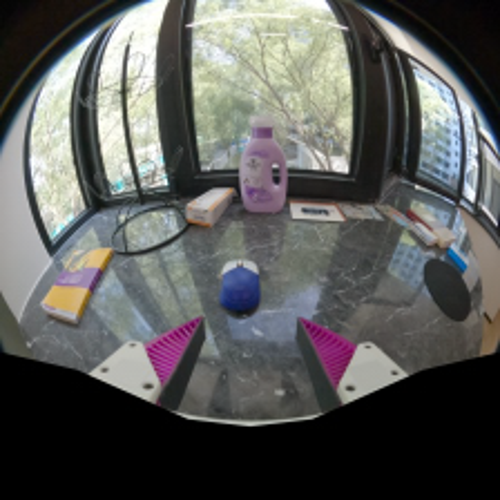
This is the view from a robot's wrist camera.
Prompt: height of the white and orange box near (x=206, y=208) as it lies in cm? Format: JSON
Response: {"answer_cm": 5.5}

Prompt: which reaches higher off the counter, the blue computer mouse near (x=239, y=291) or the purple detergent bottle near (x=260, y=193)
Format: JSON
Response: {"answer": "purple detergent bottle"}

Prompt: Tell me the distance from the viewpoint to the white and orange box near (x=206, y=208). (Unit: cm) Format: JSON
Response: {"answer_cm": 47.1}

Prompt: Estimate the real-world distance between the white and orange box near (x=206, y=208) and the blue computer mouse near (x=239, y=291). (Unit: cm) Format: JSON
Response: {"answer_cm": 26.7}

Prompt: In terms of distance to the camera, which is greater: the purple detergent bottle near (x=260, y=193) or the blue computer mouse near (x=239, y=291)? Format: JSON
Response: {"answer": "purple detergent bottle"}

